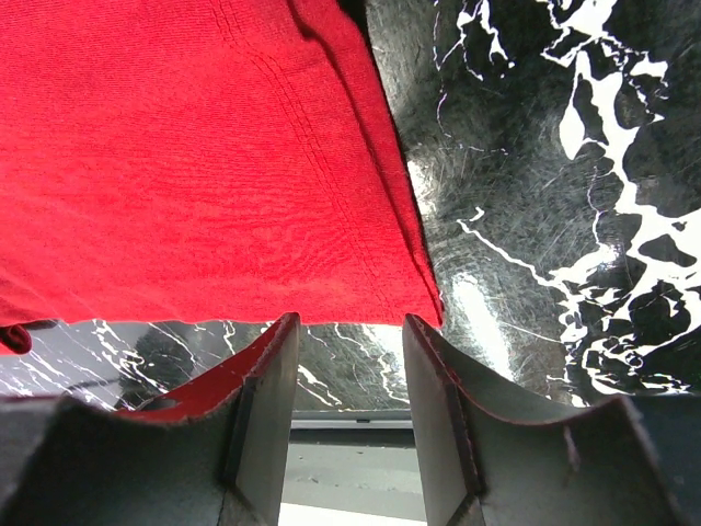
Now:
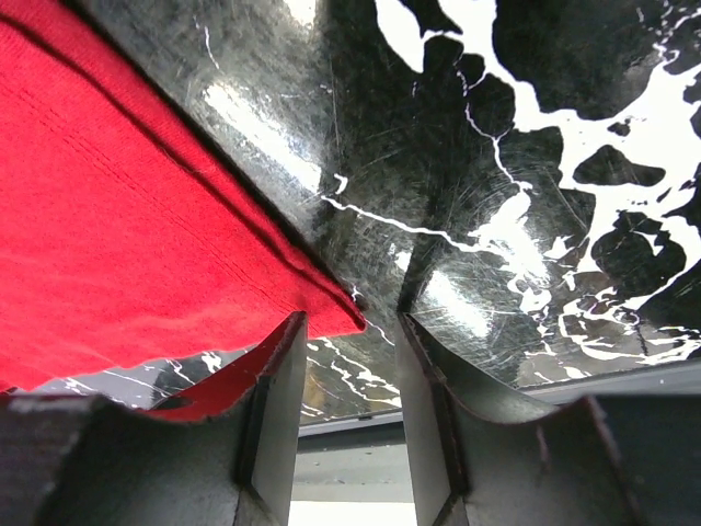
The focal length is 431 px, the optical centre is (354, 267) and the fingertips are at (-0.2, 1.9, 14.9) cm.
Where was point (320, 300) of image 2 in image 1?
[420, 292]
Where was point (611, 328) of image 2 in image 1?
[620, 367]
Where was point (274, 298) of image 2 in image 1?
[380, 284]
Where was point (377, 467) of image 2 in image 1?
[359, 469]
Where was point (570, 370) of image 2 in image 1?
[575, 398]
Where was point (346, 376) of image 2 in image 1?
[386, 370]
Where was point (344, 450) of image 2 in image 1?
[336, 446]
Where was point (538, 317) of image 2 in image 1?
[570, 347]
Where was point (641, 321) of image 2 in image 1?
[643, 366]
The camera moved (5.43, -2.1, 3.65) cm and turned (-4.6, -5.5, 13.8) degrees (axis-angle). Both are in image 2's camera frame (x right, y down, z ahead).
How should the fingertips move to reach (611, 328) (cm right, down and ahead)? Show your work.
Same point in image 1: (620, 367)
Lens distortion: small
With the camera's turn undone = (620, 367) rotated by (4.6, 5.5, -13.8) degrees = (691, 262)
Disparity in x = 691 - 611 = 80 px
Pixels from centre = 691 - 354 = 337 px
Depth = (focal length * move right - pixels from centre * move ahead) / disparity = (431 * 5.43 - 337 * 3.65) / 80 = (2340.33 - 1230.05) / 80 = 1110.28 / 80 = 13.9 cm
Right of the camera = (x - centre x) * depth / focal length = (611 - 354) * 13.9 / 431 = 8.3 cm
Down from the camera = (y - centre y) * depth / focal length = (328 - 267) * 13.9 / 431 = 2.0 cm
Offset = (right, down, depth) - fingertips = (8.3, 2.0, 13.9) - (-0.2, 1.9, 14.9) = (8.5, 0.1, -1.0) cm
Between the fingers? no
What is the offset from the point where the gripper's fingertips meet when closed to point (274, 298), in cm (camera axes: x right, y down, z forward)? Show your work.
Same point in image 1: (380, 284)
Lens distortion: small
With the camera's turn undone = (380, 284) rotated by (4.6, 5.5, -13.8) degrees = (421, 238)
Disparity in x = 421 - 274 = 147 px
Pixels from centre = 421 - 354 = 67 px
Depth = (focal length * move right - pixels from centre * move ahead) / disparity = (431 * 5.43 - 67 * 3.65) / 147 = (2340.33 - 244.55) / 147 = 2095.78 / 147 = 14.3 cm
Right of the camera = (x - centre x) * depth / focal length = (274 - 354) * 14.3 / 431 = -2.7 cm
Down from the camera = (y - centre y) * depth / focal length = (298 - 267) * 14.3 / 431 = 1.0 cm
Offset = (right, down, depth) - fingertips = (-2.7, 1.0, 14.3) - (-0.2, 1.9, 14.9) = (-2.5, -0.9, -0.6) cm
Between the fingers? maybe
